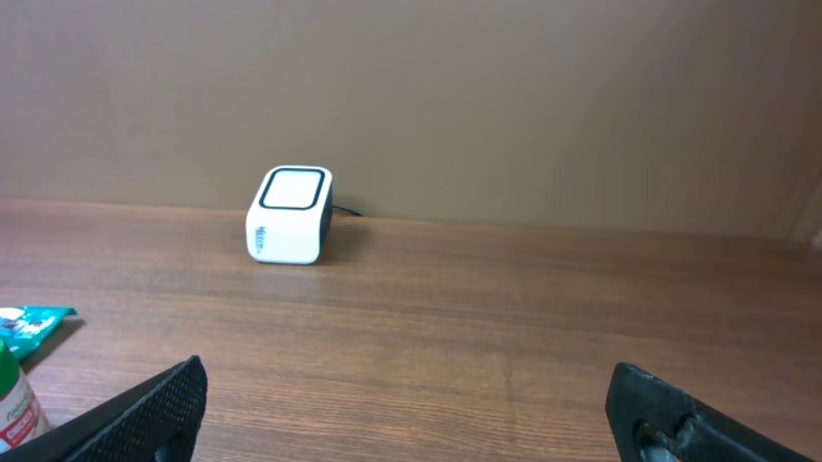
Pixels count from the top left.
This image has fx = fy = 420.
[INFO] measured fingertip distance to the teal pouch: 43.8 cm.
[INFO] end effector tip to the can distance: 28.2 cm.
